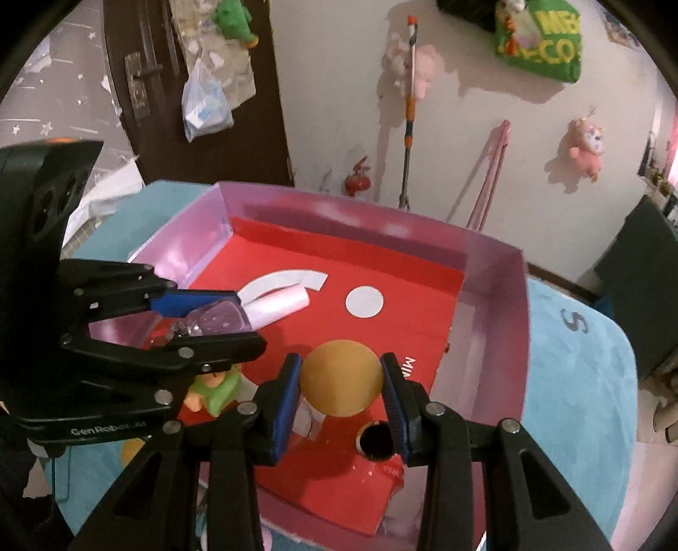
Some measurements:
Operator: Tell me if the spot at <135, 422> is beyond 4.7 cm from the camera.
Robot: Yes
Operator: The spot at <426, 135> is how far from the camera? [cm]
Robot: 91.4 cm or so.
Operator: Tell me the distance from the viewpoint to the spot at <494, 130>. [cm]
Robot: That's 74.5 cm.
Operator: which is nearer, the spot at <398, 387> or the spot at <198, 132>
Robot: The spot at <398, 387> is the nearer one.
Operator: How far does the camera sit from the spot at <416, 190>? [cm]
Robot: Close to 115.0 cm.
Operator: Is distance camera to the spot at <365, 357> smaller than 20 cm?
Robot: Yes
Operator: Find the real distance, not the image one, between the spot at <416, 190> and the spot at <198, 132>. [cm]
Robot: Roughly 98.5 cm in a straight line.
